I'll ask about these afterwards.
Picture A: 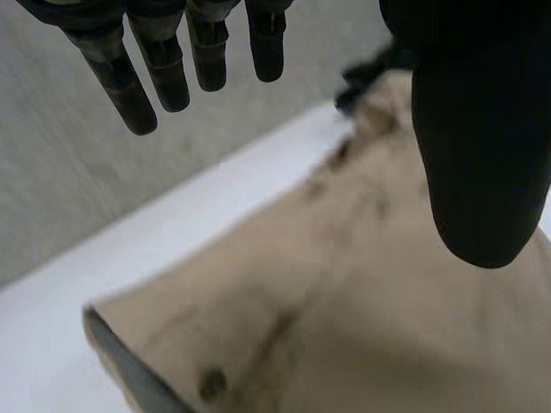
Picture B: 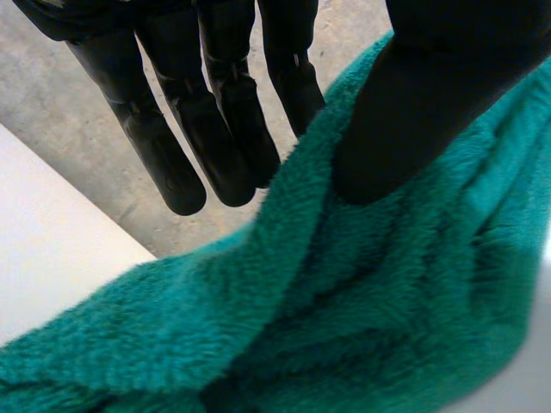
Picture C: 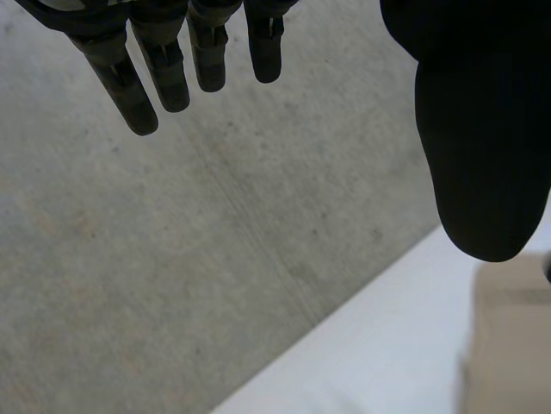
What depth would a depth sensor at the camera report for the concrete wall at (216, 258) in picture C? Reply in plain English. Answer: Relative to the camera, the concrete wall at (216, 258) in picture C sits at a depth of 24.9in.
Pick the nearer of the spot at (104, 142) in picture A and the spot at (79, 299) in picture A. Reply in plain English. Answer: Out of the spot at (104, 142) in picture A and the spot at (79, 299) in picture A, closest to the camera is the spot at (79, 299) in picture A.
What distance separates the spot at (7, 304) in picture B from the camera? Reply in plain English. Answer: The spot at (7, 304) in picture B appears at a camera distance of 8.2in.
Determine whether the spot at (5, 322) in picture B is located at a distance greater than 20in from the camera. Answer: no
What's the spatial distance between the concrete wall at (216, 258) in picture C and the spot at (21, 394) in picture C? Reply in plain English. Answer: Measured point to point, the concrete wall at (216, 258) in picture C and the spot at (21, 394) in picture C are 14.6in apart.
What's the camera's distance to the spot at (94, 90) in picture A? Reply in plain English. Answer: Seen from the camera, the spot at (94, 90) in picture A lies at a depth of 25.4in.
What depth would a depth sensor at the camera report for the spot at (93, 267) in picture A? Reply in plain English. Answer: Seen from the camera, the spot at (93, 267) in picture A lies at a depth of 20.5in.
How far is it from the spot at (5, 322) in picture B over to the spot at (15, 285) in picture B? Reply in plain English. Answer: Going straight from the spot at (5, 322) in picture B to the spot at (15, 285) in picture B covers 1.4in.
